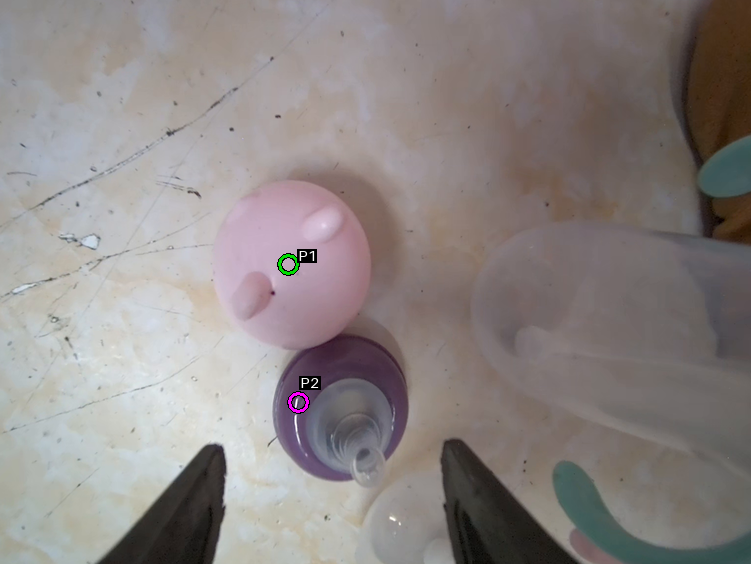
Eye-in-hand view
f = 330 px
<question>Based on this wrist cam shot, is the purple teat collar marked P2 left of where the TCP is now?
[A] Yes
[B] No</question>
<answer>[A] Yes</answer>
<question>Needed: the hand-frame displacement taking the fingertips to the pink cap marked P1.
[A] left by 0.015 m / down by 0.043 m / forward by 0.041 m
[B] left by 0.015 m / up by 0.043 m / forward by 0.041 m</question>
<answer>[B] left by 0.015 m / up by 0.043 m / forward by 0.041 m</answer>
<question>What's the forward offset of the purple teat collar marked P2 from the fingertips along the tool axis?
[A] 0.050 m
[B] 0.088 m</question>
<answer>[A] 0.050 m</answer>
